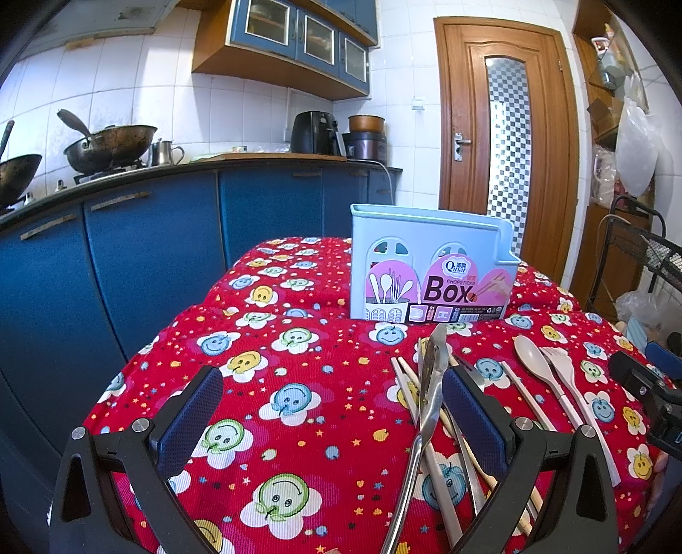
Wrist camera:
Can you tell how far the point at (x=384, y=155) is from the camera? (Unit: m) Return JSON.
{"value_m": 1.433}

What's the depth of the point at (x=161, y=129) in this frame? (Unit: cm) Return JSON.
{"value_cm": 77.5}

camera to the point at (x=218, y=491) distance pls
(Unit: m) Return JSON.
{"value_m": 0.100}

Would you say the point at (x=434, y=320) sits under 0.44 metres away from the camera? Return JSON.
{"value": true}

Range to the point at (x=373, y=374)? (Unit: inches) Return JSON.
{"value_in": 7.6}

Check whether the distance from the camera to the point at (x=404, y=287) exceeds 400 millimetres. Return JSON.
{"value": false}

